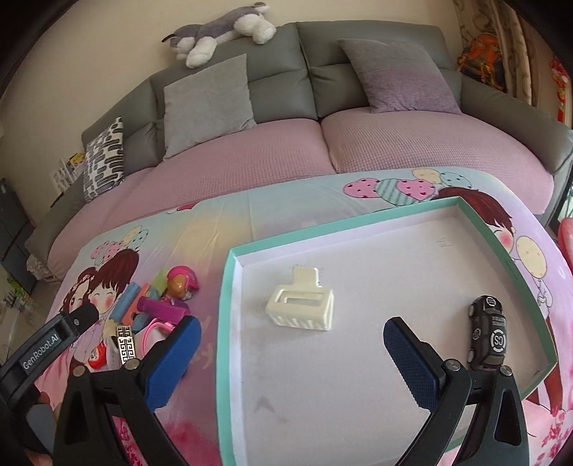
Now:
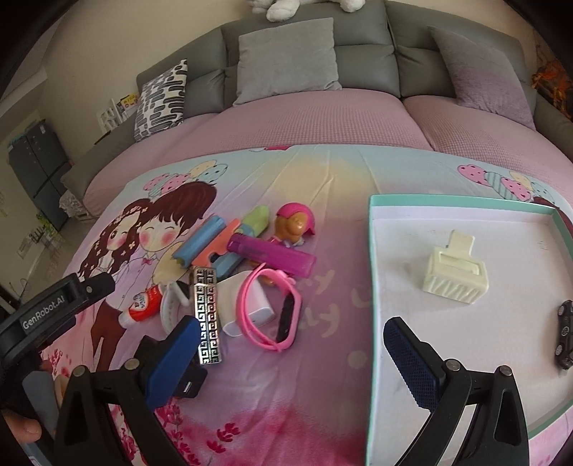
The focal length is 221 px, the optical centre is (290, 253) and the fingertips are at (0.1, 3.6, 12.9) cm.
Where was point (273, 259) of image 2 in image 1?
[162, 314]
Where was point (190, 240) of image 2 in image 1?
[118, 303]
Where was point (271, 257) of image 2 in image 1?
[161, 313]
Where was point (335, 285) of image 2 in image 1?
[211, 328]
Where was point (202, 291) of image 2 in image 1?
[123, 342]
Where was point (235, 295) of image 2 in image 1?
[141, 344]
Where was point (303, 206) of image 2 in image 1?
[184, 268]
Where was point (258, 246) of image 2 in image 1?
[154, 305]
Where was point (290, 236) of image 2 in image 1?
[175, 294]
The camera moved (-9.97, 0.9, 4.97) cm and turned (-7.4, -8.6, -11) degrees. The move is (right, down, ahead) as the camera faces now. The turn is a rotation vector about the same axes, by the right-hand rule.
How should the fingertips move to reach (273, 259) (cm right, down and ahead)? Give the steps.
In image 1: (162, 314)
Lens distortion: too large to triangulate
Depth ≈ 17.6 cm
Right of the camera = (x − centre x) × depth / focal length = (273 − 290) × 17.6 / 221 = -1.4 cm
Down from the camera = (y − centre y) × depth / focal length = (259 − 253) × 17.6 / 221 = 0.5 cm
From the fingertips = (right, down, depth) − fingertips = (-1.4, 0.5, 17.6) − (0.1, 3.6, 12.9) = (-1.5, -3.1, 4.7) cm
Between the fingers? no
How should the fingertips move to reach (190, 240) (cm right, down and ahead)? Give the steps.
In image 1: (118, 303)
Lens distortion: too large to triangulate
Depth ≈ 21.5 cm
Right of the camera ≈ -10.6 cm
Down from the camera ≈ -1.4 cm
From the fingertips = (right, down, depth) − fingertips = (-10.6, -1.4, 21.5) − (0.1, 3.6, 12.9) = (-10.7, -5.0, 8.6) cm
Between the fingers? no
